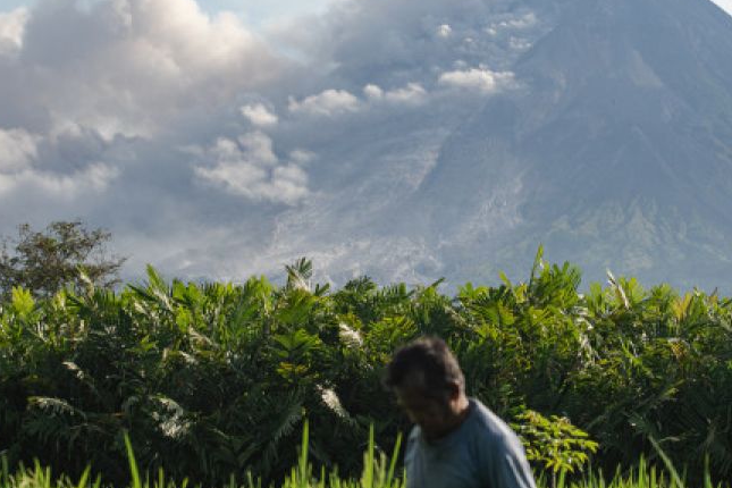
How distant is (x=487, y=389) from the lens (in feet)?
31.1

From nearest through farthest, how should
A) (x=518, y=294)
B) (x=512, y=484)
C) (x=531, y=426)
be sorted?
(x=512, y=484) < (x=531, y=426) < (x=518, y=294)

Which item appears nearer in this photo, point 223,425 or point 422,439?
point 422,439

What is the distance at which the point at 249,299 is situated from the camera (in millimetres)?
10017

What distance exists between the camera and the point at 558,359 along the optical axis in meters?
9.72

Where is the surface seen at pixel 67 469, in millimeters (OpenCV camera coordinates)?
(-2242, 1694, 9757)

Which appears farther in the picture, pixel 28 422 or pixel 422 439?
pixel 28 422

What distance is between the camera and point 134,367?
9709 millimetres

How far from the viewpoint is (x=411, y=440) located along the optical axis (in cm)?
461

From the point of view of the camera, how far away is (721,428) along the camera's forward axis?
9322 millimetres

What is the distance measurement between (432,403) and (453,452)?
0.23 m

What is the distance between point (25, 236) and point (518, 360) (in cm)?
4205

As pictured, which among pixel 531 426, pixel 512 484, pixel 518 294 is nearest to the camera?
pixel 512 484

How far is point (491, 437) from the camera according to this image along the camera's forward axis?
427 cm

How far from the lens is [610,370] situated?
9.61 meters

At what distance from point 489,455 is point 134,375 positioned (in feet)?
19.3

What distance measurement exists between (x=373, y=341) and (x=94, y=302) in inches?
91.0

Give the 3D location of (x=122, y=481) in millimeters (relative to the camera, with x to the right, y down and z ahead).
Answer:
(-1821, 1776, 9686)

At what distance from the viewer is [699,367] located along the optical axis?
376 inches

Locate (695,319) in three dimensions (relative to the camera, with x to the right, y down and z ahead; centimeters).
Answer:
(261, 60, 1014)

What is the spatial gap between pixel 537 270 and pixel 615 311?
0.71 m

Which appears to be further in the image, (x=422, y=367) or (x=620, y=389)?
(x=620, y=389)

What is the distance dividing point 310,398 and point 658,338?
8.89ft
